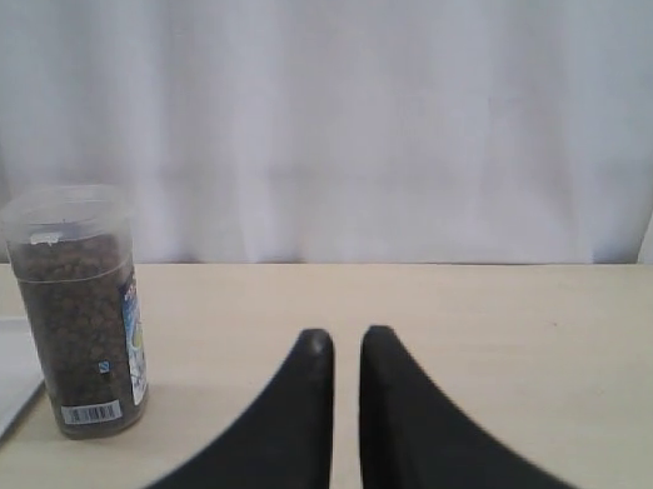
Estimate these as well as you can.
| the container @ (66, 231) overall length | 18.4 centimetres |
